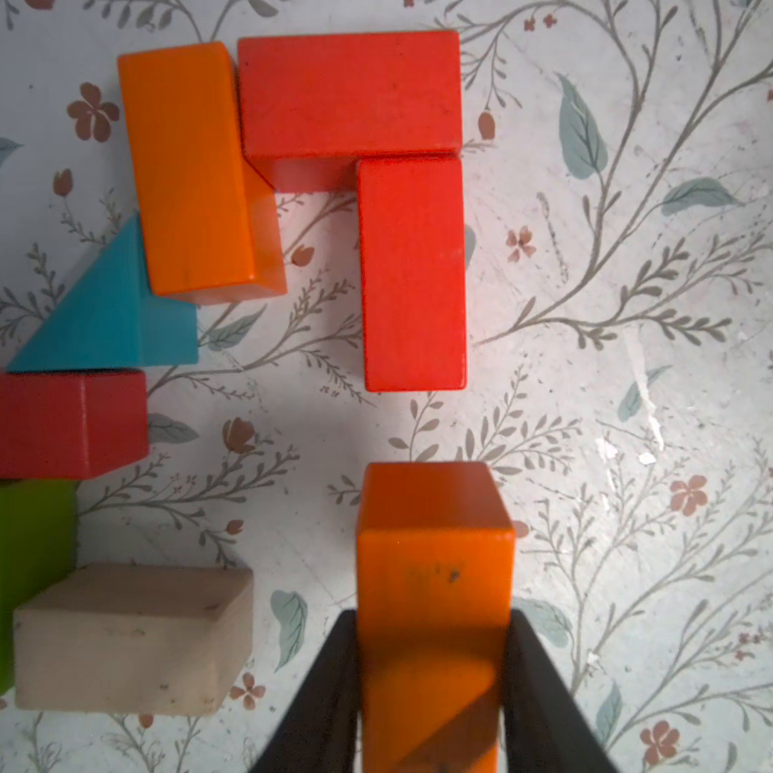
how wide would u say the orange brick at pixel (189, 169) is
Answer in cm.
Approximately 3.0cm.
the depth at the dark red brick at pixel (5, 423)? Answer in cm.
Approximately 12.1cm.
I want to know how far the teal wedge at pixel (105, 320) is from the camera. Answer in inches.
Approximately 4.7in.
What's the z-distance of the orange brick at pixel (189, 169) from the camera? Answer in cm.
Approximately 11.7cm.
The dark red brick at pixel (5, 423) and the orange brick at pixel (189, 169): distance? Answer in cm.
Approximately 8.4cm.
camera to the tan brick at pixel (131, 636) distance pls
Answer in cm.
Approximately 12.6cm.
